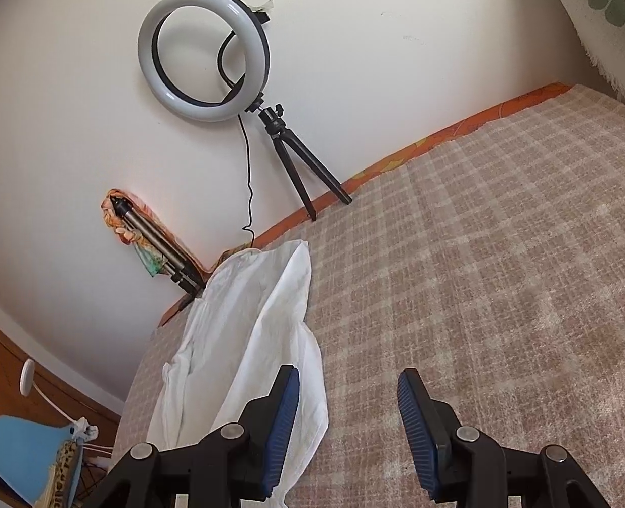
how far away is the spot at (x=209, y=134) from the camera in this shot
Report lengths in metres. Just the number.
0.548
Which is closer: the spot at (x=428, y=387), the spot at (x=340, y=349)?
spot at (x=428, y=387)
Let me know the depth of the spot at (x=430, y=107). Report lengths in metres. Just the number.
0.479
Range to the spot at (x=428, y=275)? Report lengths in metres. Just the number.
0.276
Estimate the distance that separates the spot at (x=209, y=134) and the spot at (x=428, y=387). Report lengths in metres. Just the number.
0.559
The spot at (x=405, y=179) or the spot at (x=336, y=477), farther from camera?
spot at (x=405, y=179)
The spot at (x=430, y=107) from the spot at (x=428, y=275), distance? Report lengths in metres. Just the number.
0.362
